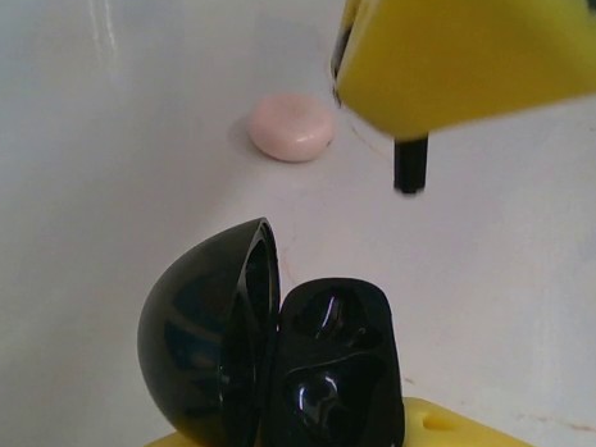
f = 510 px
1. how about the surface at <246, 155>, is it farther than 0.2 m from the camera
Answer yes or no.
Yes.
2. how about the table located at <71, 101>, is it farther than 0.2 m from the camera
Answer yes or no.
Yes.
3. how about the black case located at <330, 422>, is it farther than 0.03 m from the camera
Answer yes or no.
Yes.
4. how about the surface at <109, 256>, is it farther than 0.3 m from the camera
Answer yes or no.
No.
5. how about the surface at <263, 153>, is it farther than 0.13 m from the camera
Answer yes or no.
Yes.
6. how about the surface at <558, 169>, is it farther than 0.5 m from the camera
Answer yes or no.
No.
